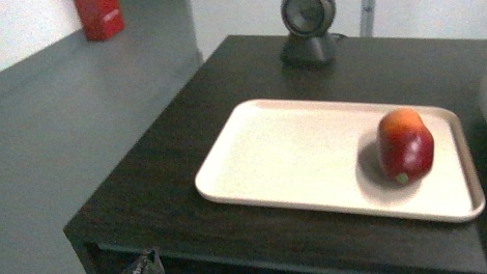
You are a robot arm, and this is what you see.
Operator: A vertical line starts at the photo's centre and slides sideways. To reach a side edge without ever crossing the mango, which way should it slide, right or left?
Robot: Left.
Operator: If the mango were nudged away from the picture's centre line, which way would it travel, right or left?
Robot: Right.
